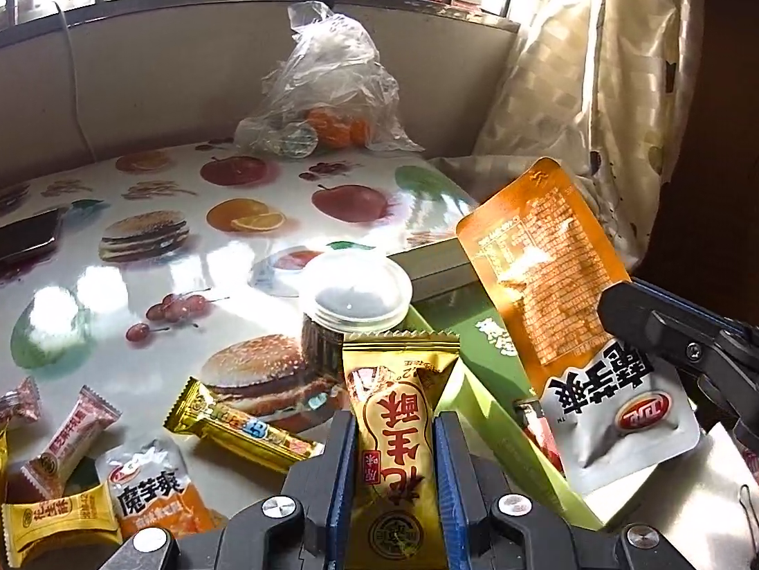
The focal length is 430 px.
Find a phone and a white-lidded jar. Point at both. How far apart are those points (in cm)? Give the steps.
Phone: pixel (30, 237), depth ≈ 31.0 cm
White-lidded jar: pixel (353, 291), depth ≈ 25.7 cm
Gap across the image ≈ 34.6 cm
Depth gap = 31.0 - 25.7 = 5.3 cm
Total distance = √(gap across the image² + depth gap²) = √(34.6² + 5.3²) = 35.0 cm
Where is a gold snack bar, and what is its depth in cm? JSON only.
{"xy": [395, 375], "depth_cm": 12.3}
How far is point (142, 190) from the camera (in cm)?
41.2
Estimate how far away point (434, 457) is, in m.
0.109
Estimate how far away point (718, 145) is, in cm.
60.3
